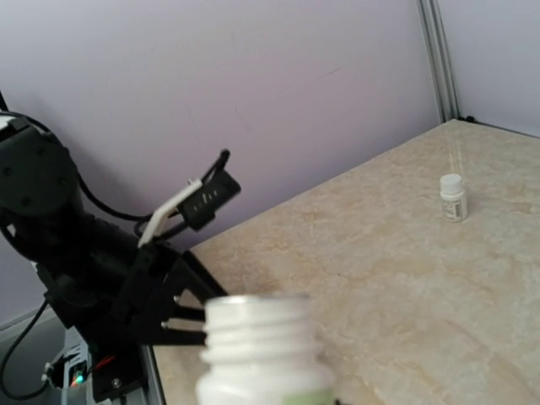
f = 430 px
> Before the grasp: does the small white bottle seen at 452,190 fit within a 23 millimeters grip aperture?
No.
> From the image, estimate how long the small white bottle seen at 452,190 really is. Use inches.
Roughly 2.6 inches at its longest.
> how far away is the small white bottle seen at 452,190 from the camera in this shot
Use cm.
I'd estimate 53.6 centimeters.
